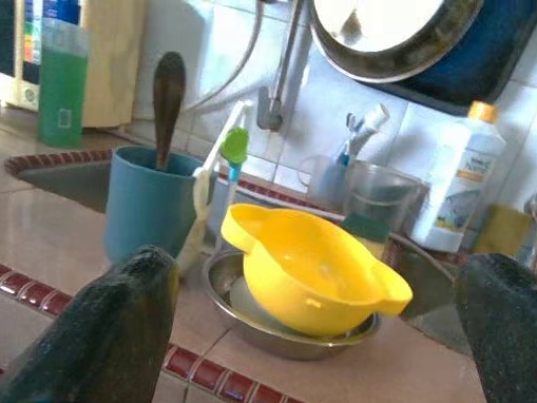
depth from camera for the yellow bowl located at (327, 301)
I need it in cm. 26.7 centimetres.
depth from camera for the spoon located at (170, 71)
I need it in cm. 24.7 centimetres.
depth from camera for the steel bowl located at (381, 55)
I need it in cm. 64.4 centimetres.
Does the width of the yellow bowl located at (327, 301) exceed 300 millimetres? No.
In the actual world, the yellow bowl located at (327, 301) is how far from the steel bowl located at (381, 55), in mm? 513 millimetres.
